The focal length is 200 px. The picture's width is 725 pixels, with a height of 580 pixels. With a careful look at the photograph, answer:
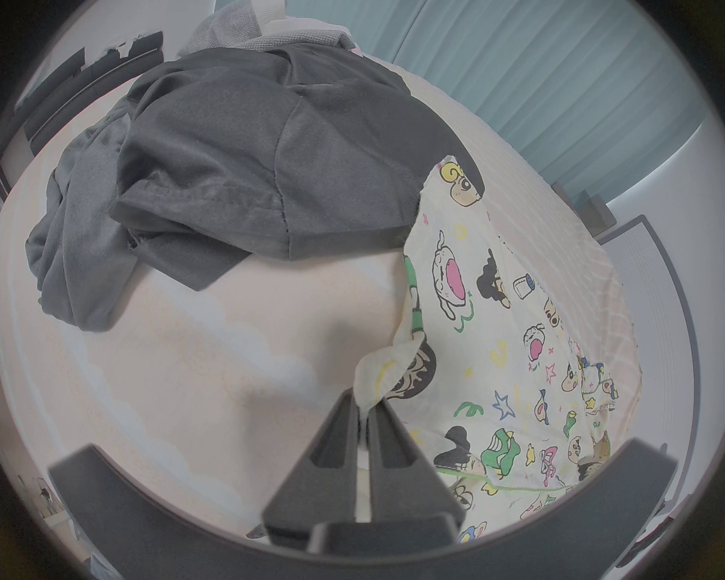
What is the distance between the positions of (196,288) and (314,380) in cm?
7.8

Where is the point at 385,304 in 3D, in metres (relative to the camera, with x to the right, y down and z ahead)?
(0.014, 0.008, 0.116)

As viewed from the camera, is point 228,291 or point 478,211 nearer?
point 228,291

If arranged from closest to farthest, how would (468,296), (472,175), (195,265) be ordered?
(195,265) → (468,296) → (472,175)

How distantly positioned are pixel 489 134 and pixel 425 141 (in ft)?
2.431

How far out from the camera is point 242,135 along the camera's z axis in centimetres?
5.4

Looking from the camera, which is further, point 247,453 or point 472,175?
point 472,175

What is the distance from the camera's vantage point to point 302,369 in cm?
9.0

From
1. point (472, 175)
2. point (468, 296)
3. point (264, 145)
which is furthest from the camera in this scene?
point (472, 175)

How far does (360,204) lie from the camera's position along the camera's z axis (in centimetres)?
8.8

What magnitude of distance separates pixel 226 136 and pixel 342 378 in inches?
4.58

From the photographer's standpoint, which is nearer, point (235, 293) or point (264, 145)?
point (264, 145)

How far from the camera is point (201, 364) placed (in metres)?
0.074

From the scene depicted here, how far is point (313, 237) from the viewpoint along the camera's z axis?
80 millimetres

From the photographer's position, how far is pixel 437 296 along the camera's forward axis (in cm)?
11.1

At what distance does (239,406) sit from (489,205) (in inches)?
12.95

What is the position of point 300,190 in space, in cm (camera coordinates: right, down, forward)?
(-2.4, -3.9, 7.0)

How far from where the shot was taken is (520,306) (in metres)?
0.165

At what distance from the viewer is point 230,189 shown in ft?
0.175

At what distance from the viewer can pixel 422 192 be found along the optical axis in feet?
0.394

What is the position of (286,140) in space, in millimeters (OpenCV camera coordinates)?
(-31, -62, 66)

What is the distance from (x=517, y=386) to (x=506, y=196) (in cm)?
32.1

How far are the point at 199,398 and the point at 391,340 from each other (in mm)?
104
